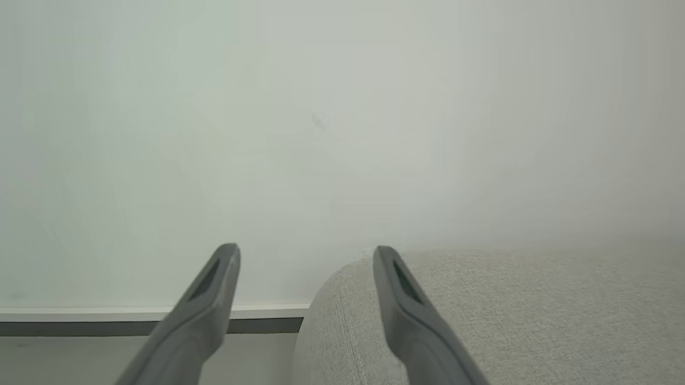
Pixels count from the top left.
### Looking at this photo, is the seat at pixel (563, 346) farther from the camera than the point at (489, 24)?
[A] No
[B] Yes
A

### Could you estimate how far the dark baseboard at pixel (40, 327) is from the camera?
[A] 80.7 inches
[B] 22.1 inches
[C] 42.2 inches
B

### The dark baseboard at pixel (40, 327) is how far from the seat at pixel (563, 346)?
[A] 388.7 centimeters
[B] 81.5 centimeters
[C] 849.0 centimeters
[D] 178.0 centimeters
B

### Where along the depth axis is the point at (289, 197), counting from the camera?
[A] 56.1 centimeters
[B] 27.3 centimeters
A

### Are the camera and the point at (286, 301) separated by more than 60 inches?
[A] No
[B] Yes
A

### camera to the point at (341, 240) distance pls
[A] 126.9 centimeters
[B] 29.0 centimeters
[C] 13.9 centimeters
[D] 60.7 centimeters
D

